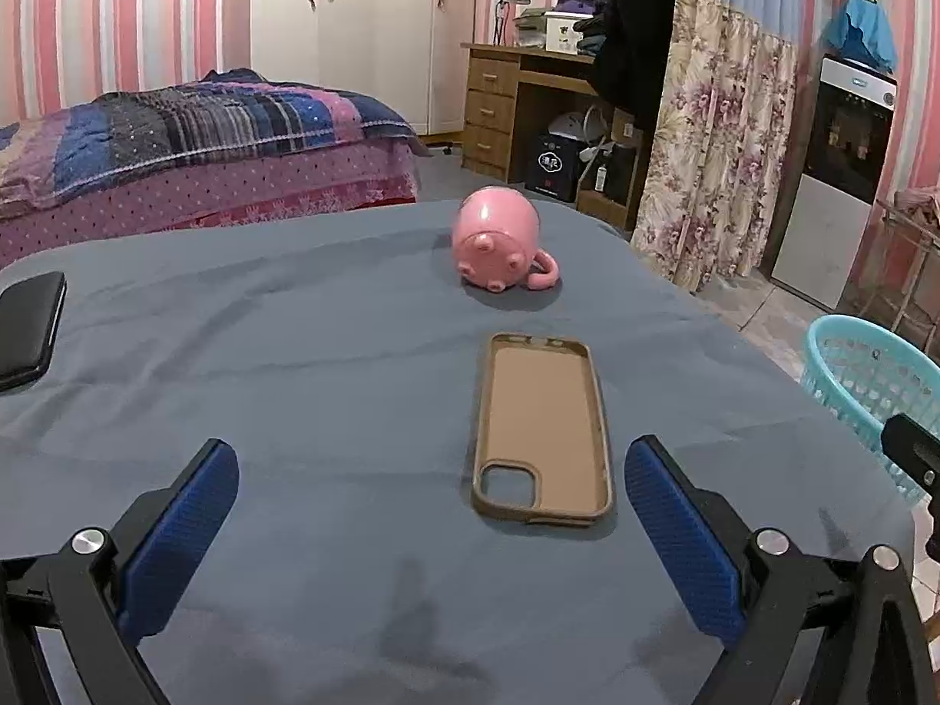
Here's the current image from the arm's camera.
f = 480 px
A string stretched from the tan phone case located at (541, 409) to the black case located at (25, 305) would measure 44.4 centimeters.
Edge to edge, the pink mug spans 7.9 centimeters.
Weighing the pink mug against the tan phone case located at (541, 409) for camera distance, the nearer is the tan phone case.
